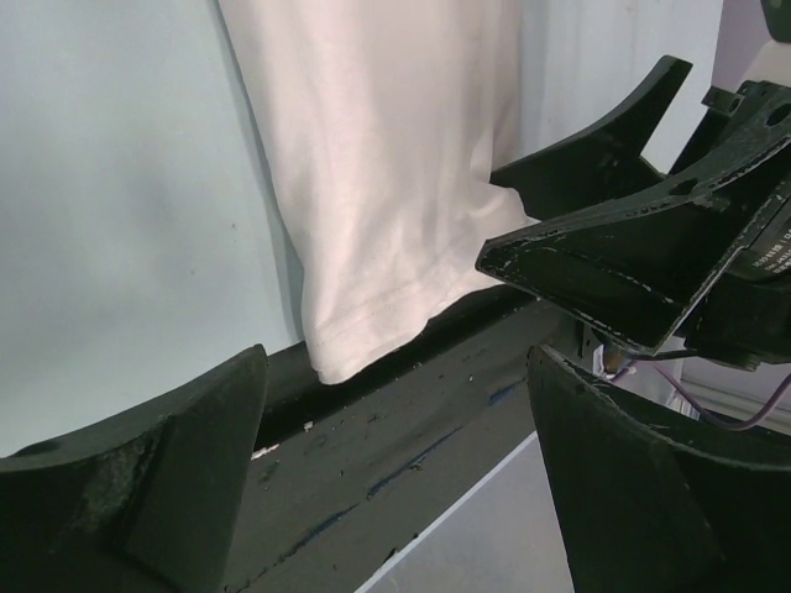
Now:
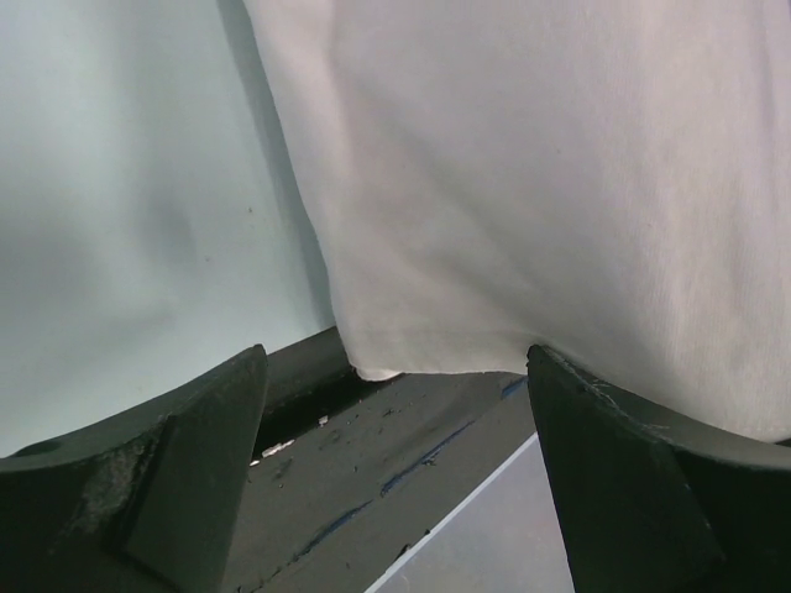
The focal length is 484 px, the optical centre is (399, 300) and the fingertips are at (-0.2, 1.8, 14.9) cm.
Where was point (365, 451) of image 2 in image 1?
[350, 456]
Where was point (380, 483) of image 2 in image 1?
[366, 487]
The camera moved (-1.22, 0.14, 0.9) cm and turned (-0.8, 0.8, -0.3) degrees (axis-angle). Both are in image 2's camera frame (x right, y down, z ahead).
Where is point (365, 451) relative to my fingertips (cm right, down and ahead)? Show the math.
Match in image 1: (350, 456)
Lens distortion: small
Without the rotation = (350, 456) rotated by (0.8, -0.8, 0.3) degrees = (343, 449)
Shift in x = 343 − 365 = -22 px
Pixels from centre = 343 − 399 = -56 px
Depth = (focal length × move right − pixels from centre × move ahead) / shift = (484 × (-1.22) − (-56) × 0.9) / (-22) = (-590.48 − (-50.4)) / (-22) = -540.08 / (-22) = 24.5 cm
Right of the camera = (x − centre x) × depth / focal length = (365 − 399) × 24.5 / 484 = -1.7 cm
Down from the camera = (y − centre y) × depth / focal length = (451 − 300) × 24.5 / 484 = 7.6 cm
Offset = (right, down, depth) − fingertips = (-1.7, 7.6, 24.5) − (-0.2, 1.8, 14.9) = (-1.5, 5.8, 9.6) cm
Would the fingertips close on that exact spot? no
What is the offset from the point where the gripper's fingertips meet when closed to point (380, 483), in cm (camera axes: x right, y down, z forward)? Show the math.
Match in image 1: (366, 487)
Lens distortion: small
Without the rotation = (366, 487) rotated by (0.8, -0.8, 0.3) degrees = (358, 479)
Shift in x = 358 − 380 = -22 px
Pixels from centre = 358 − 399 = -41 px
Depth = (focal length × move right − pixels from centre × move ahead) / shift = (484 × (-1.22) − (-41) × 0.9) / (-22) = (-590.48 − (-36.9)) / (-22) = -553.58 / (-22) = 25.2 cm
Right of the camera = (x − centre x) × depth / focal length = (380 − 399) × 25.2 / 484 = -1.0 cm
Down from the camera = (y − centre y) × depth / focal length = (483 − 300) × 25.2 / 484 = 9.5 cm
Offset = (right, down, depth) − fingertips = (-1.0, 9.5, 25.2) − (-0.2, 1.8, 14.9) = (-0.8, 7.7, 10.3) cm
Would the fingertips close on that exact spot? no
